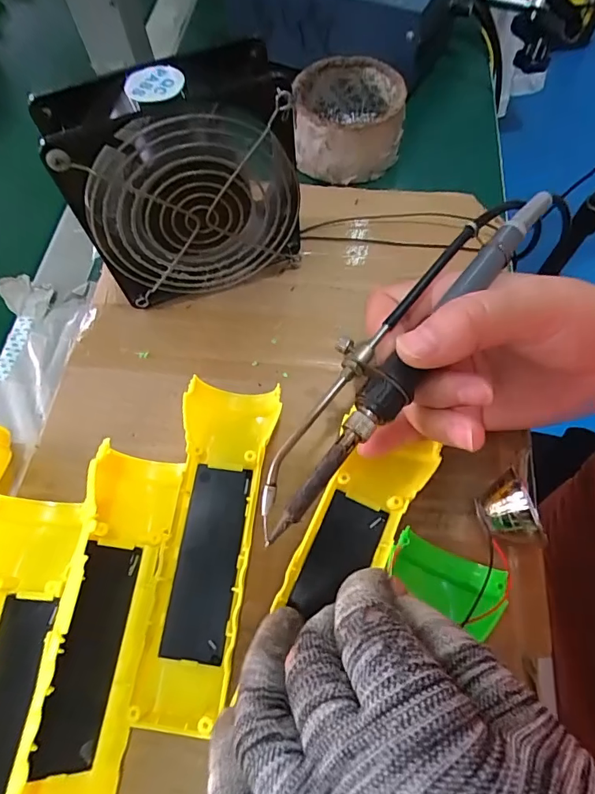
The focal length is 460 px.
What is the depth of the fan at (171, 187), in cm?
26.7
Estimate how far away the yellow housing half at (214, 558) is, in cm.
23.2
